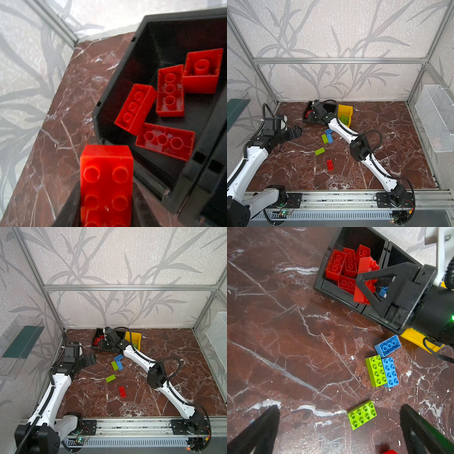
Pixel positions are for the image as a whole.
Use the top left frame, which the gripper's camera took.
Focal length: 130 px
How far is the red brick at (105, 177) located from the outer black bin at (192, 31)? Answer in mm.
about 166 millimetres
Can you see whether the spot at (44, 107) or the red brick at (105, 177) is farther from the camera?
the spot at (44, 107)
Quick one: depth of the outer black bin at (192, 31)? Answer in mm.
about 147 millimetres
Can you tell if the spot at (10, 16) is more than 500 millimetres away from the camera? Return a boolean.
false
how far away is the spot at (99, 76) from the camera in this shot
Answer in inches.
about 11.9 inches
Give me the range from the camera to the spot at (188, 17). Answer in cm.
about 13.8 centimetres
